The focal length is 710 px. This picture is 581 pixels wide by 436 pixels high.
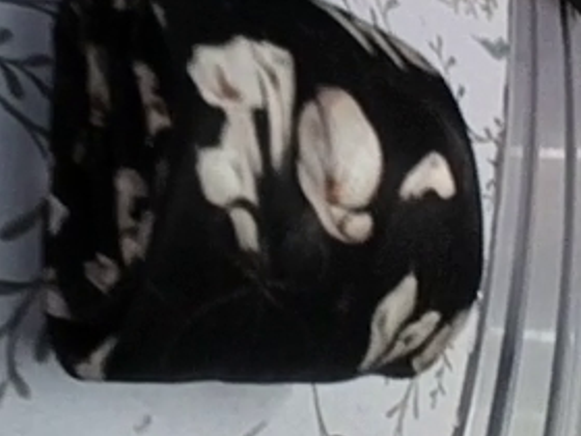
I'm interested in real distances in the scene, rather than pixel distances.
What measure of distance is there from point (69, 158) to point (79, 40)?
21mm

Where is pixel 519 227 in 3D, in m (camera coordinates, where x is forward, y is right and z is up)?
(0.231, 0.077, -0.003)

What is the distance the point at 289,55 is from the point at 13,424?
71 mm

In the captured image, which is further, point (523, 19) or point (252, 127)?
point (523, 19)

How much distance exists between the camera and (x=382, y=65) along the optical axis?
0.112 meters

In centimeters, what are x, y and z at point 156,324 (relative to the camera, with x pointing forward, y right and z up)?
(8.7, -1.7, -1.4)

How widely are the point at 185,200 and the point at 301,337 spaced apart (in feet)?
0.096

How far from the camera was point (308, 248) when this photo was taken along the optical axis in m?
0.096

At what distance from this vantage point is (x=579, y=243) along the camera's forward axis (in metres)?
0.259

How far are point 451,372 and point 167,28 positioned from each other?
0.128m

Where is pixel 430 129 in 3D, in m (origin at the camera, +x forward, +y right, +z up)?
(0.110, 0.022, 0.014)

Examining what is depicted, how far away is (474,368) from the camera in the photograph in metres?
0.189

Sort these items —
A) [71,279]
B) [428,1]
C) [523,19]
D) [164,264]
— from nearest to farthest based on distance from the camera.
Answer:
[164,264] < [71,279] < [428,1] < [523,19]

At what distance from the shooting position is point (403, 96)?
0.362 feet

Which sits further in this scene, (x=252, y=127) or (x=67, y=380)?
(x=67, y=380)

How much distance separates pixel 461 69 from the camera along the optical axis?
24.2 cm

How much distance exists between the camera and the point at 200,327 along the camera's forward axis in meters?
0.091

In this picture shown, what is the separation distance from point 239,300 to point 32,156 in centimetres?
5.4

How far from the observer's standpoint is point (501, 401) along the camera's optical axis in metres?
0.193

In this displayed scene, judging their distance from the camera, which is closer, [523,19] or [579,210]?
[579,210]

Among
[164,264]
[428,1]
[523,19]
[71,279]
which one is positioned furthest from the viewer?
[523,19]

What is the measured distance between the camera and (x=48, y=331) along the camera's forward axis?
0.110m

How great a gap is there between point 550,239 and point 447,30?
82 millimetres
